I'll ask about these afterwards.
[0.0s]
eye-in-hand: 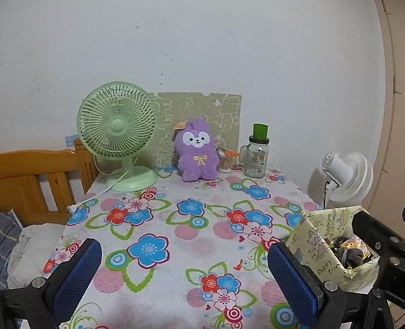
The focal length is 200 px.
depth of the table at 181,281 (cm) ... 29.4
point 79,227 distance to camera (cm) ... 39.6
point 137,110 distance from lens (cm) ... 47.2
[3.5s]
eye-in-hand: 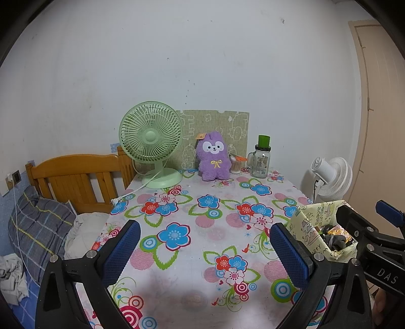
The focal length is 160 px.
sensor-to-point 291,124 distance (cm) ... 72.5
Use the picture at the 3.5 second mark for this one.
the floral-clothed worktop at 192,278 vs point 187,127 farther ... point 187,127
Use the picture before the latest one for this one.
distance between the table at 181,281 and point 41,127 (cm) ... 75.7
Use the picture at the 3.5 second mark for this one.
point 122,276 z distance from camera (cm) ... 23.9
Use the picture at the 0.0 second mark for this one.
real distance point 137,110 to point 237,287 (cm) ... 44.8
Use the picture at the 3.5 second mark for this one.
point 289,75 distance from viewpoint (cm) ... 61.0
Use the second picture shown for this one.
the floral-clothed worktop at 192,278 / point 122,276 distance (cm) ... 14.8
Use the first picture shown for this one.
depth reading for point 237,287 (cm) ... 28.4
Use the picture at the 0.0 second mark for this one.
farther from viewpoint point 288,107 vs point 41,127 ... point 288,107
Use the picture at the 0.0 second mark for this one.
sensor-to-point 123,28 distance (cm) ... 55.2
